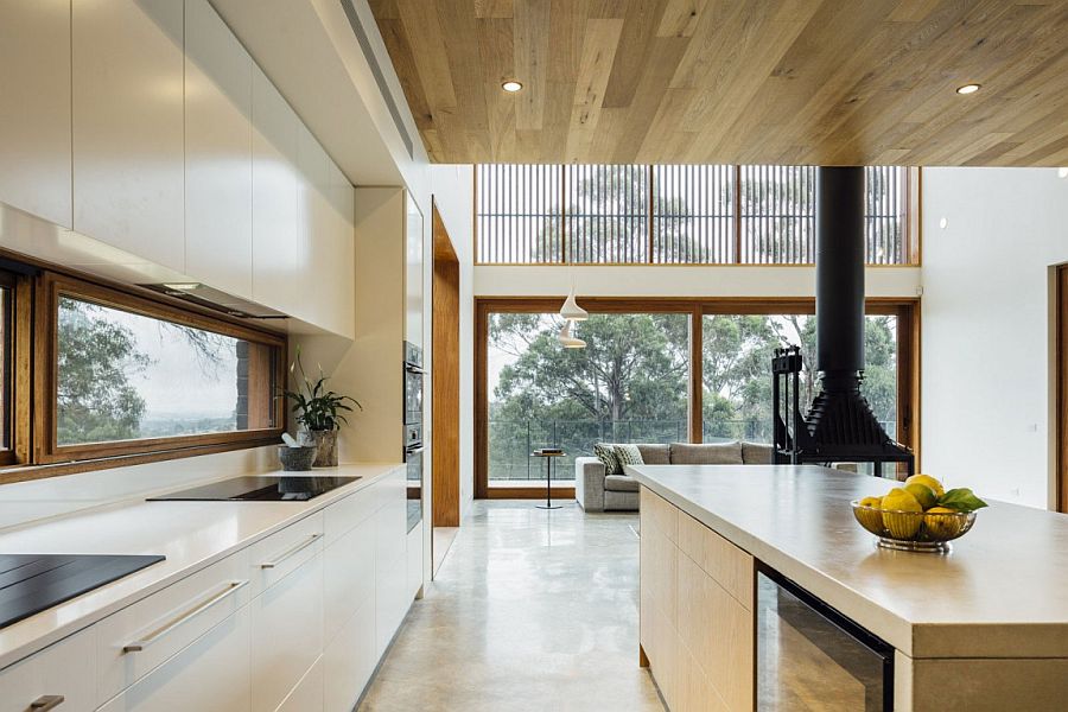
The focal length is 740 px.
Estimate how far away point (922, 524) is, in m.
1.492
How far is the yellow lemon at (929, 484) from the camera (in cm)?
156.7
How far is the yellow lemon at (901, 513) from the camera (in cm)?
149.4
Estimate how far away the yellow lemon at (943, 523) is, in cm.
147.0
